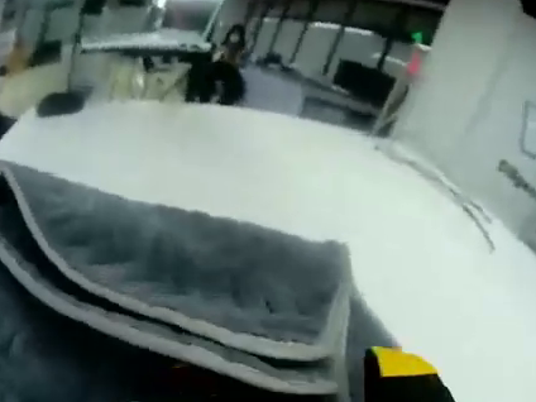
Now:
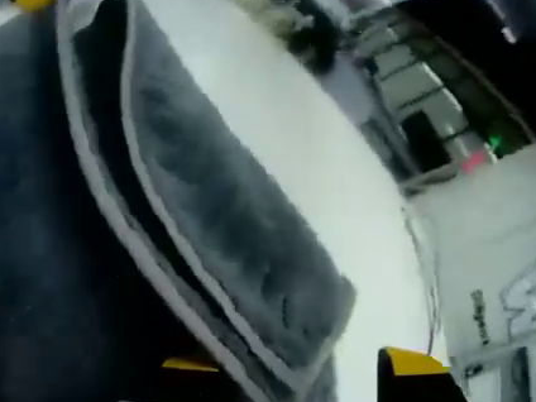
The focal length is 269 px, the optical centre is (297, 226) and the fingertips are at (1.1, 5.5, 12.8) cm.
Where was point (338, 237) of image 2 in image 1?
[320, 213]
